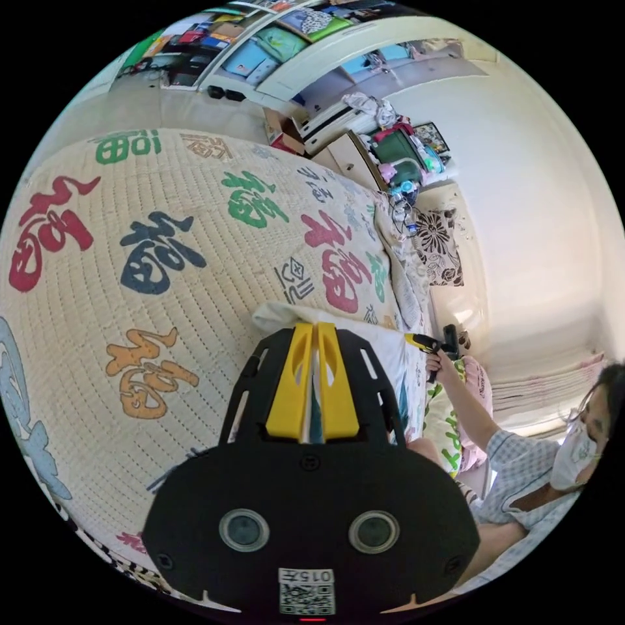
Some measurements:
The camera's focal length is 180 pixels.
<question>The spot at (333, 255): less than 8 in from camera?</question>
<answer>no</answer>
<question>Work out how far the spot at (284, 280) is from the spot at (333, 255). Measure in inches. Leave out the unit.</question>
<answer>6.1</answer>
<question>Tell me the distance from the camera to the spot at (194, 298). Measure in inches. Leave out the unit.</question>
<answer>5.5</answer>
<question>Quick one: depth of the spot at (255, 393) (inches)? Leave out the unit.</question>
<answer>2.9</answer>
<question>What distance is there between the spot at (262, 201) and the spot at (170, 263) (inches)? Leave out the unit.</question>
<answer>6.6</answer>
<question>I'd like the distance from the camera to the spot at (304, 284). Measure in inches. Leave out the unit.</question>
<answer>10.2</answer>
